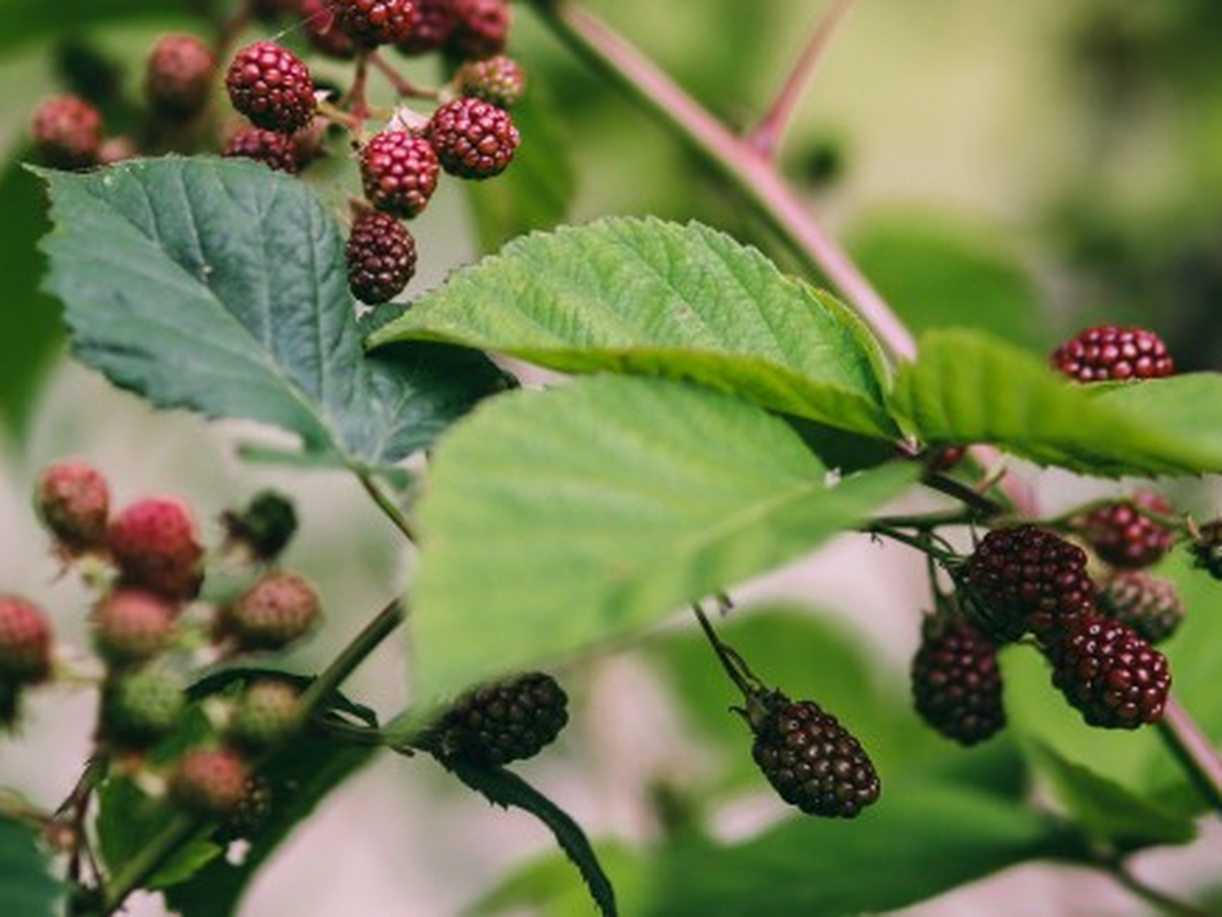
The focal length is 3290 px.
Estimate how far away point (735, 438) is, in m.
0.375
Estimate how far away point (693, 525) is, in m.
0.358
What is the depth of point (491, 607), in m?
0.341
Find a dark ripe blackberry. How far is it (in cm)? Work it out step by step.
Pixel: (500, 722)
Endpoints: (427, 747), (564, 699)
Span in the image = √((564 - 427)² + (747 - 699)²) = 145 px
True span ≈ 1.7 cm
Depth = focal length · true span / span in the image = 3290 · 1.7 / 145 = 38.6 cm
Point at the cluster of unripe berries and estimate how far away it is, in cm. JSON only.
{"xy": [318, 21], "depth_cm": 43.7}
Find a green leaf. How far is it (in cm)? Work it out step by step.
Pixel: (665, 315)
Endpoints: (447, 281), (878, 365)
Span in the image = √((878 - 447)² + (365 - 281)²) = 439 px
True span ≈ 5.2 cm
Depth = focal length · true span / span in the image = 3290 · 5.2 / 439 = 39.0 cm
